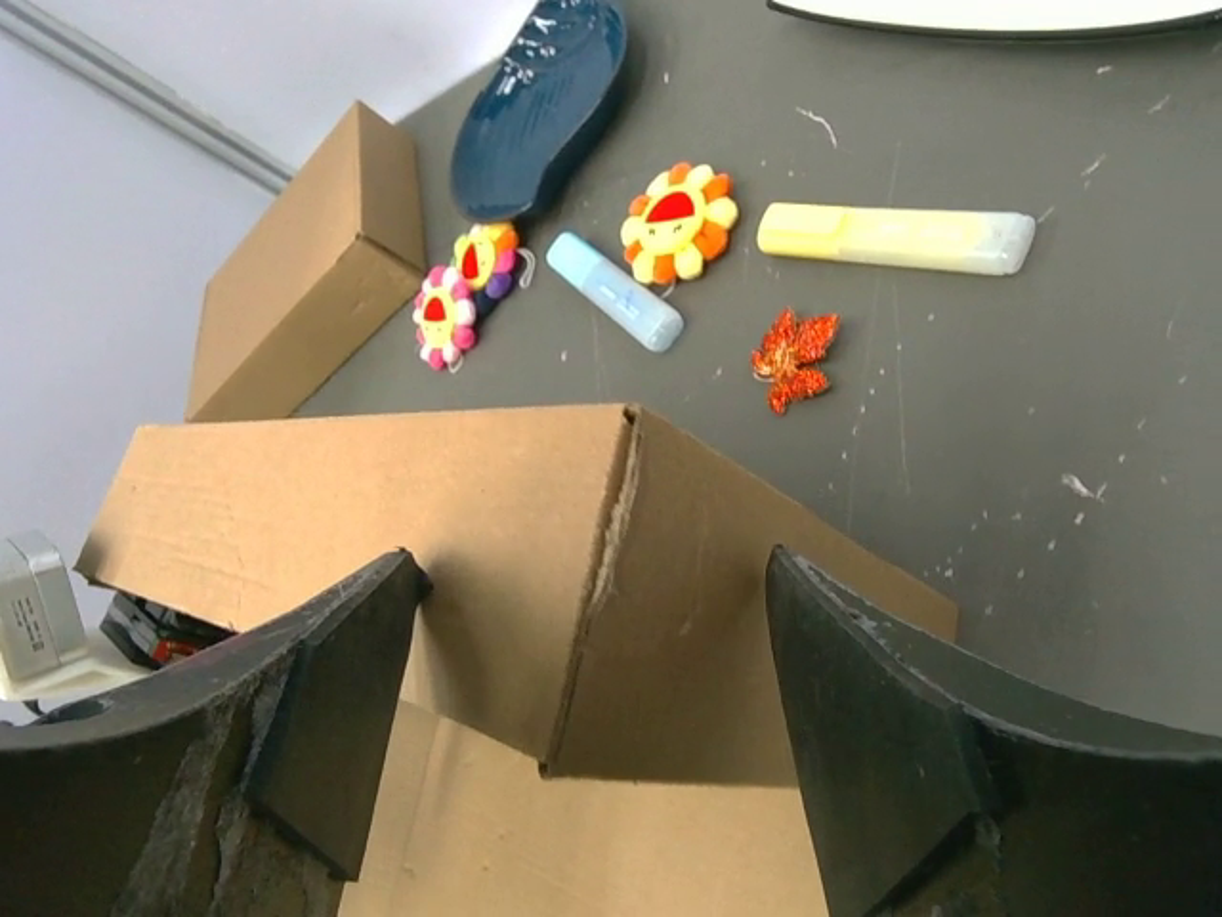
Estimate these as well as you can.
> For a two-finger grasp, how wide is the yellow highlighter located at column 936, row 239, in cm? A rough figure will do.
2 centimeters
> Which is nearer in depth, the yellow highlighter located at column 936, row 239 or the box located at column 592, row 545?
the box
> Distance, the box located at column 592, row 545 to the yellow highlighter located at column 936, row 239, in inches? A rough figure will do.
9 inches
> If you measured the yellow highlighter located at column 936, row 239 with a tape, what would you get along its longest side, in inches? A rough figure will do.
5 inches
